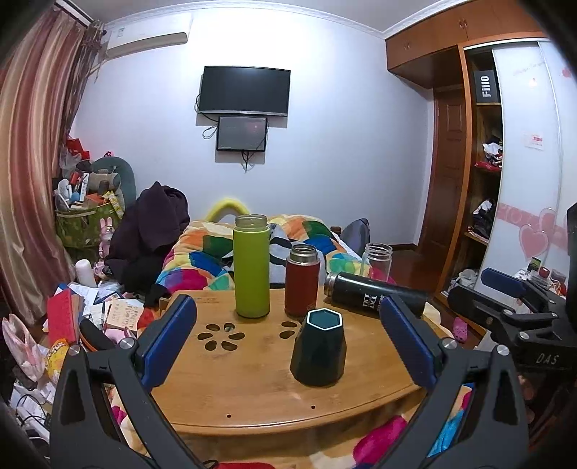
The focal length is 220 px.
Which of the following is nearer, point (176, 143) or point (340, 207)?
point (176, 143)

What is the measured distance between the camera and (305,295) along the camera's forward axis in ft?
1.238

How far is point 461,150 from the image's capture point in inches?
65.34

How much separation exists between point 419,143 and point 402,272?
1481 millimetres

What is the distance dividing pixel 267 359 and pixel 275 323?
0.093 m

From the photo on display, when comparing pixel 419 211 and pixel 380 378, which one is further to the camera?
pixel 419 211

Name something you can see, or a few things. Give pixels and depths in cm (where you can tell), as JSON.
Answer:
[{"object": "round wooden table", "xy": [252, 390], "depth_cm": 22.3}, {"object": "tall green bottle", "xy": [251, 265], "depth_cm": 35.5}, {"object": "colourful quilt", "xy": [213, 253], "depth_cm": 87.6}, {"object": "dark green faceted cup", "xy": [318, 348], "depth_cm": 22.7}, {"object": "black flask", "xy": [371, 294], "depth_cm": 38.5}, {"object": "clear glass jar", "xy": [377, 261]}]

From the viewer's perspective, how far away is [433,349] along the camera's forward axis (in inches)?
2.52

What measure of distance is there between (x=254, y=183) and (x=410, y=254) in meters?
1.963

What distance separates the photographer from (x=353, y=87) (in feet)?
5.685

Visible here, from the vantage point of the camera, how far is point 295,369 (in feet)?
0.804

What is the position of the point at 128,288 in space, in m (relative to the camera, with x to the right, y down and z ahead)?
(-0.614, 0.212, 0.665)

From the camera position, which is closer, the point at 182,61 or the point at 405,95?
the point at 182,61

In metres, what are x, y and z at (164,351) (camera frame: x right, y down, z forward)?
(-0.053, 0.050, 0.073)

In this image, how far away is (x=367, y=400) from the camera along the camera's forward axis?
203mm

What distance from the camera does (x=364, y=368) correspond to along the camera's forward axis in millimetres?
259

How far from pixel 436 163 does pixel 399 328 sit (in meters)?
2.694

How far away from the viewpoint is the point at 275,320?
37.7cm
